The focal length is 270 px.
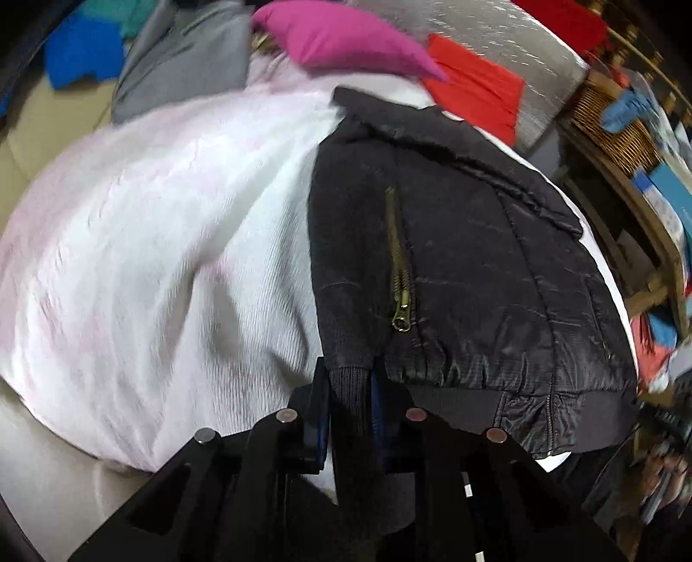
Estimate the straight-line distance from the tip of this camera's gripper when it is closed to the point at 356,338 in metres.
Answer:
0.015

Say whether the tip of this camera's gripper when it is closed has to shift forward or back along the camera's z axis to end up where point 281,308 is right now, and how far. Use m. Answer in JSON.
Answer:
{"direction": "forward", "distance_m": 0.029}

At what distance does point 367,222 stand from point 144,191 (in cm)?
22.0

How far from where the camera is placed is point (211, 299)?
155mm

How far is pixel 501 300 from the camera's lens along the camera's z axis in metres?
0.199

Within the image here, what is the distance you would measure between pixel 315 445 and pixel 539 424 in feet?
0.629

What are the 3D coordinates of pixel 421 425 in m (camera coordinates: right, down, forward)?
(0.023, 0.040, 0.073)

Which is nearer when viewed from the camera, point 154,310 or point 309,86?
point 154,310

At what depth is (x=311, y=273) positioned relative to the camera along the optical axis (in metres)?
0.164

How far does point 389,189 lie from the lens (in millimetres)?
237

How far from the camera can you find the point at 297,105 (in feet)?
1.087

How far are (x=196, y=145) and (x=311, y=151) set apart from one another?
138 mm

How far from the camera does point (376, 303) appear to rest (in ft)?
0.551

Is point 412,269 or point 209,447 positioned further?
point 412,269

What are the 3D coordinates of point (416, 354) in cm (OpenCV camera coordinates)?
(4.3, 3.6, 15.8)

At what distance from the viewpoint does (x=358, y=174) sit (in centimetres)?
23.2

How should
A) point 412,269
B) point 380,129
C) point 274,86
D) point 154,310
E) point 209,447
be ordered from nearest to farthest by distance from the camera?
1. point 209,447
2. point 154,310
3. point 412,269
4. point 380,129
5. point 274,86

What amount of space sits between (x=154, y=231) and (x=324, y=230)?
0.146 metres

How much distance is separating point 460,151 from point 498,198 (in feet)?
0.270

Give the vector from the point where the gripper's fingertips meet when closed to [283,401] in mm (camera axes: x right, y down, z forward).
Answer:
(-34, 22, 2)

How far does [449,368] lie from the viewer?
158 millimetres

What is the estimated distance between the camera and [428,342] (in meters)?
0.164

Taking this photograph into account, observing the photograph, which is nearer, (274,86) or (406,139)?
(406,139)

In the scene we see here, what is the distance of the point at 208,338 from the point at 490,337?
0.193 m

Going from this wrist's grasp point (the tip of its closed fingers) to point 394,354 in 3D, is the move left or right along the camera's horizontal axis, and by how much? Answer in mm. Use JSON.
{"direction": "right", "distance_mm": 29}

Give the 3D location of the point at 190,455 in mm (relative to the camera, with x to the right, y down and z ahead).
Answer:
(-44, 45, 55)

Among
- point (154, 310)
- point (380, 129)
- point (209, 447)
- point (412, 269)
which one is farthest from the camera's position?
point (380, 129)
